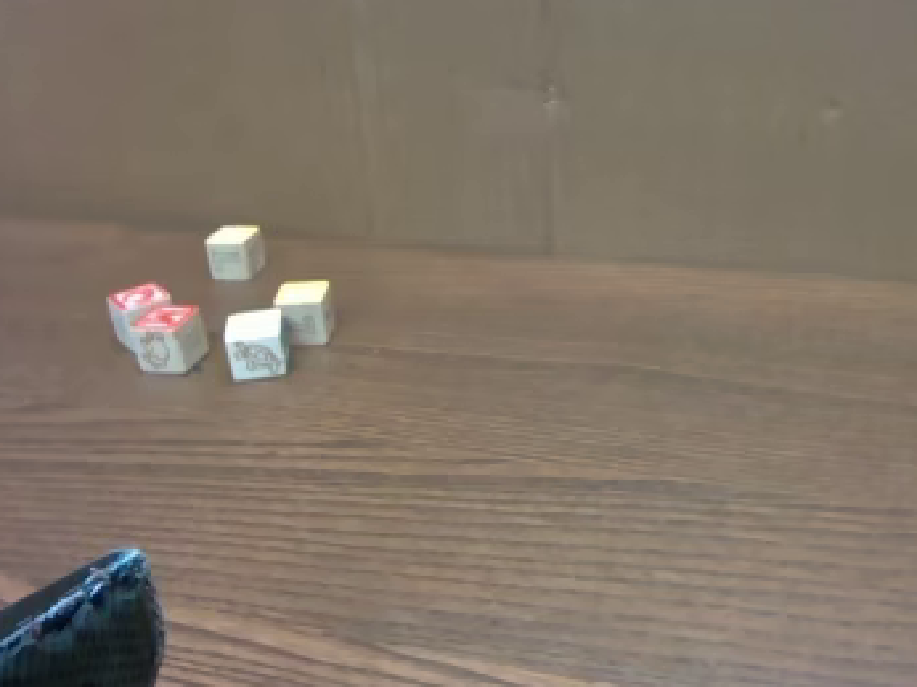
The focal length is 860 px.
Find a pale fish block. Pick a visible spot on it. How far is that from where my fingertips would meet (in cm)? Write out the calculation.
Where the fingertips would meet: at (565, 602), depth ≈ 9.5 cm
Pale fish block: at (170, 332), depth ≈ 49.5 cm
Forward = object depth - fingertip depth = 49.5 - 9.5 = 40.0 cm
Right of the fingertips ≈ -22.8 cm
Down from the fingertips ≈ -0.8 cm
Straight-line distance = √(forward² + right² + down²) = √(40.0² + (-22.8)² + (-0.8)²) = 46.0 cm
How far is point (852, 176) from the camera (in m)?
0.58
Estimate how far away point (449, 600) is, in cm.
34.2
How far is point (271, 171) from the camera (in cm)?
69.3
